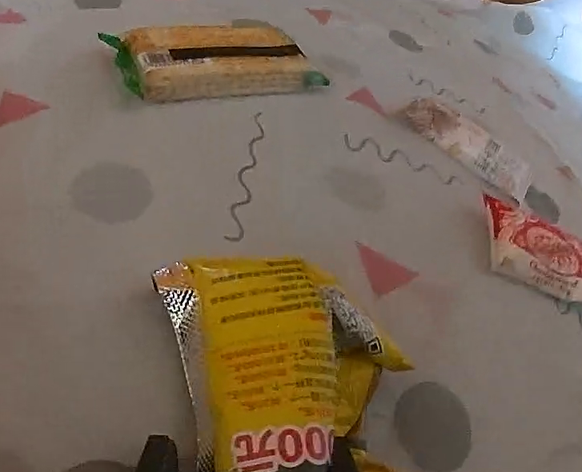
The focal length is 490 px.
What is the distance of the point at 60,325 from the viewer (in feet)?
0.427

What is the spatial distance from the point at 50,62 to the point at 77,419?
18.5cm

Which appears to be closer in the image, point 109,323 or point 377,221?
point 109,323

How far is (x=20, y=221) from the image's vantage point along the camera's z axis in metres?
0.150

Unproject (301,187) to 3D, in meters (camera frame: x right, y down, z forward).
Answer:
(0.004, -0.020, 0.206)

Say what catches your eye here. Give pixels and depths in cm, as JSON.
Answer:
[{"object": "red-and-white corn roll packet", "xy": [546, 253], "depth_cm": 21.4}, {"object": "cracker pack", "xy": [214, 62], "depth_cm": 22.7}, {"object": "pale packet", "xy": [466, 141], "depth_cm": 26.6}, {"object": "yellow snack packet", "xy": [278, 405], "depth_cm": 10.2}]

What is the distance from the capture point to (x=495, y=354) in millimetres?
178

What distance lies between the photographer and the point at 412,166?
0.814 feet

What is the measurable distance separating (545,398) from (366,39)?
279 millimetres

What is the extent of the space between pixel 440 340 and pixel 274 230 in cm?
7.4

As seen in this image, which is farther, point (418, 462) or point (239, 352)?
point (418, 462)

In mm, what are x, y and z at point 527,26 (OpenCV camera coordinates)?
(298, -273, 528)

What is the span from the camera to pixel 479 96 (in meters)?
0.354

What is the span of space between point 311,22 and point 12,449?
12.95 inches

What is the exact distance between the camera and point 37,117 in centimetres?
18.7

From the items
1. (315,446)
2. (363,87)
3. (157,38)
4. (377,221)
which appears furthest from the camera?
(363,87)

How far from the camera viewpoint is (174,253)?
6.37 inches

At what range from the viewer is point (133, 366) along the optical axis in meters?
0.129
